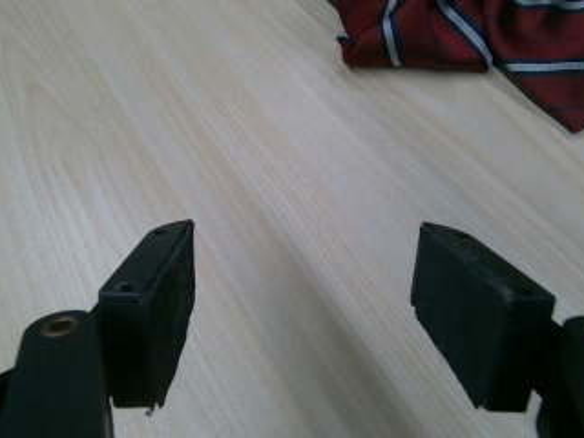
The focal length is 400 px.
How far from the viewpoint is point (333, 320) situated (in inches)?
6.18

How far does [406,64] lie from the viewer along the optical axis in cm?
19.1

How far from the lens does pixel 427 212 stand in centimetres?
17.0

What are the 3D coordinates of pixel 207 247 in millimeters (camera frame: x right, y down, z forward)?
(-37, 12, 171)

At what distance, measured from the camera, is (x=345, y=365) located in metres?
0.151

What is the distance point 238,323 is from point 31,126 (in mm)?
152

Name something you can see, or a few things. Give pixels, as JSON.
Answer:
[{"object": "red striped tie", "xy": [502, 37]}]

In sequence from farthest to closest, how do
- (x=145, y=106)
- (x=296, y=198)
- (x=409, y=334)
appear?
(x=145, y=106) > (x=296, y=198) > (x=409, y=334)

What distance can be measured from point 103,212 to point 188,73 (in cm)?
8.4

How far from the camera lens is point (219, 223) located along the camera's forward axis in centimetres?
17.4

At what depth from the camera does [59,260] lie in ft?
0.567

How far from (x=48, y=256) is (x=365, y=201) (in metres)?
0.145

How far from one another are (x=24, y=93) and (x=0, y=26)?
5.9cm

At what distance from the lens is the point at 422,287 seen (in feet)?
0.325

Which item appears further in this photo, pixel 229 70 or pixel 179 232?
pixel 229 70

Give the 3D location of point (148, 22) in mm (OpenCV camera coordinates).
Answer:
(-81, -111, 218)

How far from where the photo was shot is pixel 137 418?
0.486 ft

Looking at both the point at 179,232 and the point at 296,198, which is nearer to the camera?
the point at 179,232
